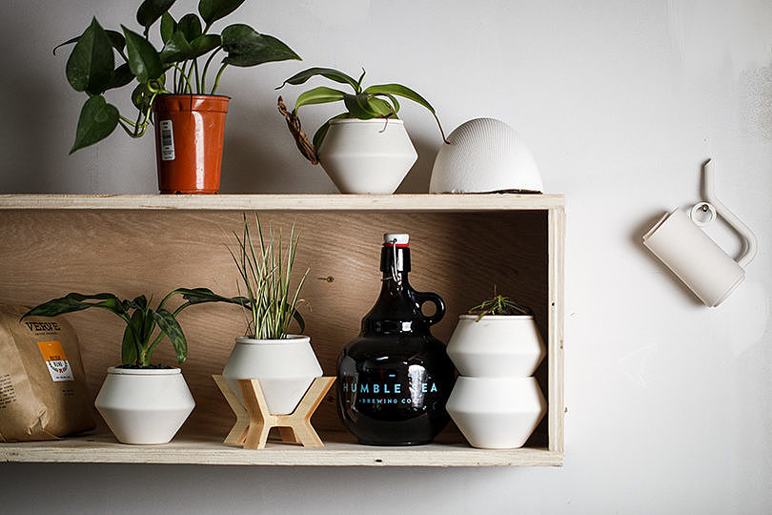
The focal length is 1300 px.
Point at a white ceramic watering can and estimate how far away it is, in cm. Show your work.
Location: (700, 248)
Edge pixels: (704, 164), (721, 301)
Span in the image = sqrt((721 - 704)**2 + (301 - 164)**2) = 138 px
Actual span ~ 19.4 cm
Depth = focal length * actual span / span in the image = 1300 * 19.4 / 138 = 182.8 cm
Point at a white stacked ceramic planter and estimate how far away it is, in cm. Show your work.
Location: (497, 380)
Edge pixels: (496, 316), (497, 448)
Span in the image = sqrt((497 - 496)**2 + (448 - 316)**2) = 132 px
Actual span ~ 17.2 cm
Depth = focal length * actual span / span in the image = 1300 * 17.2 / 132 = 169.4 cm
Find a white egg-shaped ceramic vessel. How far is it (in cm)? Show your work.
Location: (484, 160)
Edge pixels: (435, 160), (535, 161)
Span in the image = sqrt((535 - 435)**2 + (161 - 160)**2) = 100 px
Actual span ~ 13.3 cm
Depth = focal length * actual span / span in the image = 1300 * 13.3 / 100 = 172.9 cm
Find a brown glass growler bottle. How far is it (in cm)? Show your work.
Location: (396, 363)
Edge pixels: (391, 443), (402, 234)
Span in the image = sqrt((402 - 391)**2 + (443 - 234)**2) = 209 px
Actual span ~ 27.8 cm
Depth = focal length * actual span / span in the image = 1300 * 27.8 / 209 = 172.9 cm
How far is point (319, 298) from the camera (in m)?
1.87
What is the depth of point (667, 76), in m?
1.86
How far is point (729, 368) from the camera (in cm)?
185.1
